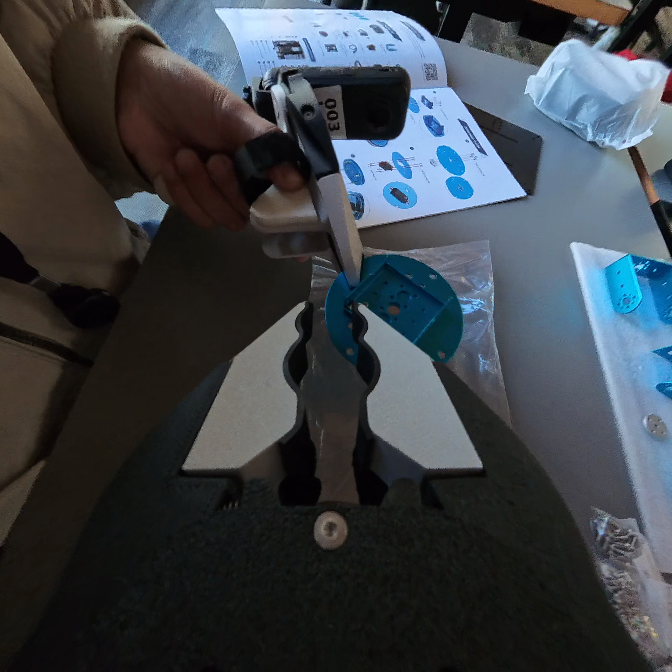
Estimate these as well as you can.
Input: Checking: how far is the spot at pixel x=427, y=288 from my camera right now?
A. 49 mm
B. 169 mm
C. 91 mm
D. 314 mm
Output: B
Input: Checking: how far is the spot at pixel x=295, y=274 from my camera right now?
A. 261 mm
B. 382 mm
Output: A
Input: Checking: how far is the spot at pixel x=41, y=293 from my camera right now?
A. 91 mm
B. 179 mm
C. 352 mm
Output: B
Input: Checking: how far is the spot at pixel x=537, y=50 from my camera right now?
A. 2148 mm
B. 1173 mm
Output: A
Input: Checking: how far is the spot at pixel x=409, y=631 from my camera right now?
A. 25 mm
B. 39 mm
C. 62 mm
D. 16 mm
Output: B
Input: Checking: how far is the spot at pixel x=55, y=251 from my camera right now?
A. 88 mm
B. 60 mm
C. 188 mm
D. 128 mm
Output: C
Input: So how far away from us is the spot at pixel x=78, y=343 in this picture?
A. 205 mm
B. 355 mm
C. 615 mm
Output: A
